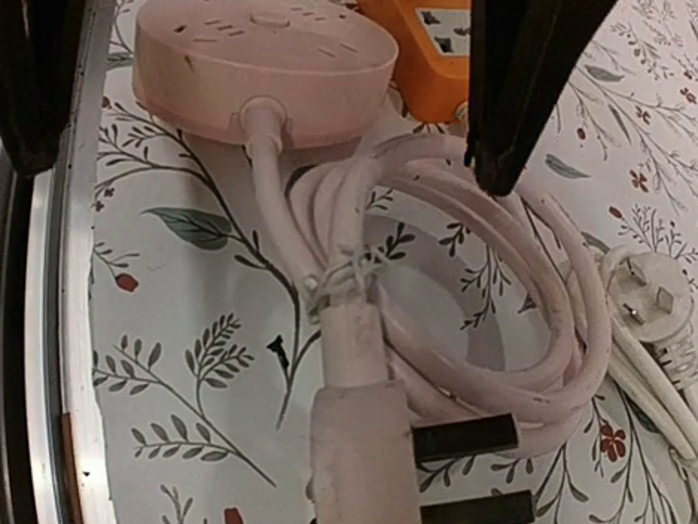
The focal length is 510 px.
1. In the actual world, point (x=106, y=29) is how far from point (x=554, y=121)? Measure in inches. Reply in plain English.
Looks like 9.3 in.
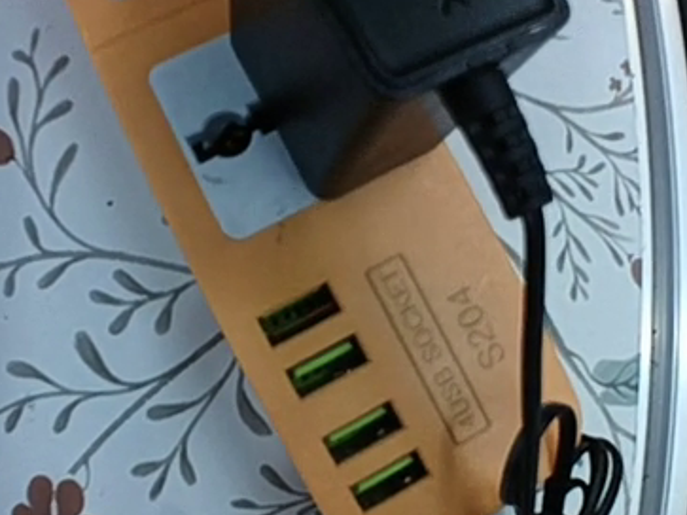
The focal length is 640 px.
2. In the actual world, point (x=678, y=230) is how far from point (x=629, y=137)? Measure in inches. Reply in plain English.
Looks like 1.2 in.
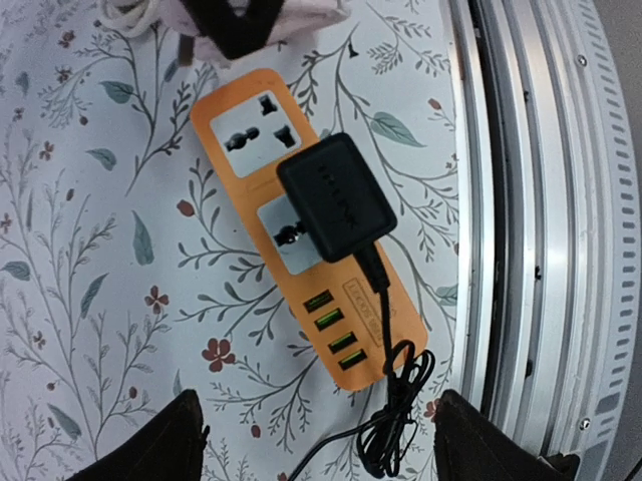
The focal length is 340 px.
3. In the actual world, point (x=509, y=287) is how far from point (x=99, y=173)? Measure in inches. Reply in plain English.
Looks like 10.3 in.
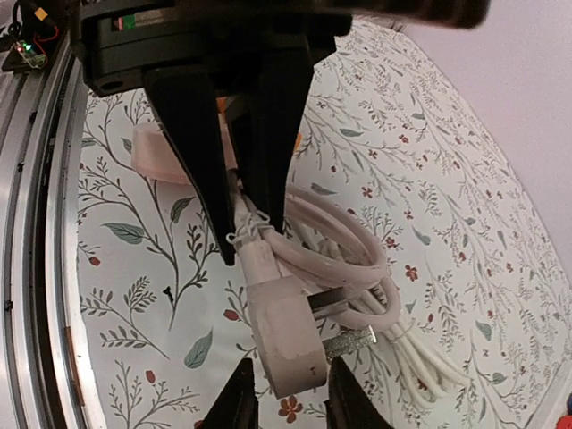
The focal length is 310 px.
4. In the actual world, point (x=320, y=307) is how far from point (x=391, y=60)? Measure in inches. Reply in plain English.
Looks like 22.8 in.
